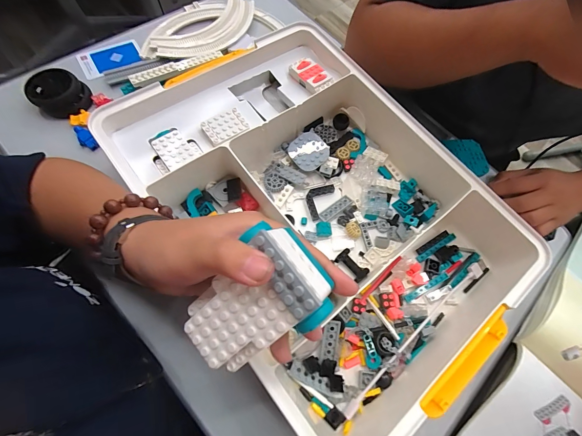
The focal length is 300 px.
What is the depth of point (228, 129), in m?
0.330
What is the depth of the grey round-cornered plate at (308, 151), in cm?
38.8
